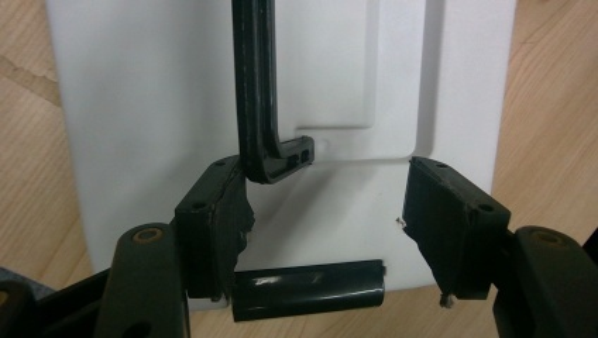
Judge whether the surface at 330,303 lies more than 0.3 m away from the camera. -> No.
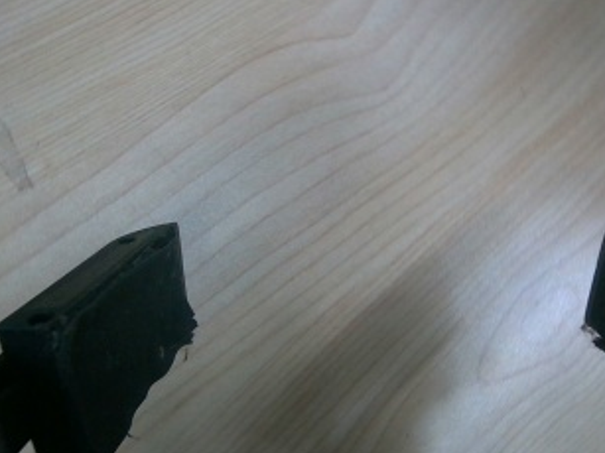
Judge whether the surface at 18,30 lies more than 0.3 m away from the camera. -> No.
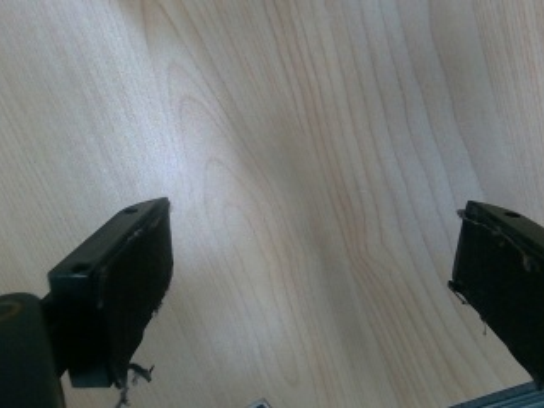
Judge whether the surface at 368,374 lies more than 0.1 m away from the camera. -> Yes.
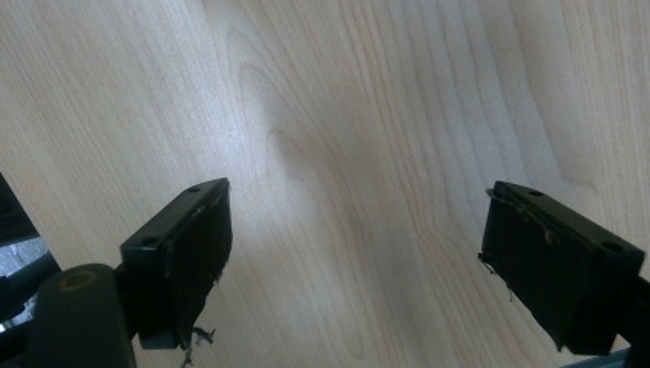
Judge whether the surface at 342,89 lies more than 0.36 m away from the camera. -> No.
